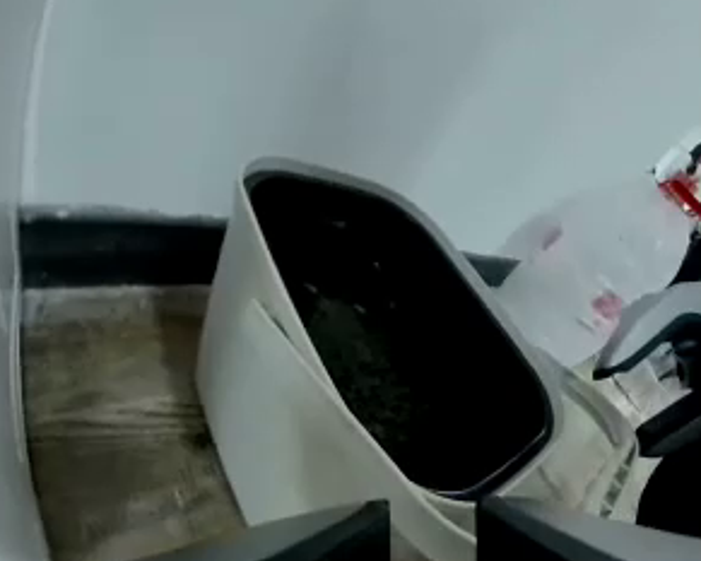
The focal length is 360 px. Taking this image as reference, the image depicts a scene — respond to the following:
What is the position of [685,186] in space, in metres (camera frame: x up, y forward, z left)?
(0.197, 0.491, -0.598)

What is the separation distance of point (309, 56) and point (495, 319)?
29.5 centimetres

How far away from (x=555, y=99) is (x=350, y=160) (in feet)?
1.112

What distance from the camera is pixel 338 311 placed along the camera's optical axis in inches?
12.37

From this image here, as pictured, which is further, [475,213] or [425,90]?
[475,213]

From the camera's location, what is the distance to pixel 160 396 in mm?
338

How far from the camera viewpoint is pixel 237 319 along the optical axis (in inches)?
9.09

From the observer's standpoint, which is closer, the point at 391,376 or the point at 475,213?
the point at 391,376

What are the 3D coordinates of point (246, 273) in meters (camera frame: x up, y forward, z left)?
(0.005, 0.214, 0.060)

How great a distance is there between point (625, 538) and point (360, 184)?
0.323 metres

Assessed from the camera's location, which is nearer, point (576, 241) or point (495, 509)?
point (495, 509)

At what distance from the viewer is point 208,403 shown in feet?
1.051

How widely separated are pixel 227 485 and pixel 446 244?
12.03 inches

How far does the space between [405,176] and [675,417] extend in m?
0.426

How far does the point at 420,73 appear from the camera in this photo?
1.246 ft

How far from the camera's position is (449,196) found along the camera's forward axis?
56.8 cm

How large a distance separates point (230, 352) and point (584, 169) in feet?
2.523

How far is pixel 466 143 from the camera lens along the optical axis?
0.488m

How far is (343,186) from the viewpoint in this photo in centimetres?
32.4

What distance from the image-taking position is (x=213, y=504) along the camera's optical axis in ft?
0.933

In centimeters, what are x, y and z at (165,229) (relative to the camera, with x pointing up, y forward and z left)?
(5.5, 38.3, 19.7)

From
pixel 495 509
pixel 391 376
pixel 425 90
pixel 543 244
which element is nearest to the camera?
pixel 495 509

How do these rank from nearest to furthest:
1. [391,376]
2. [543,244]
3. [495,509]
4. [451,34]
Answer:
[495,509] < [391,376] < [451,34] < [543,244]
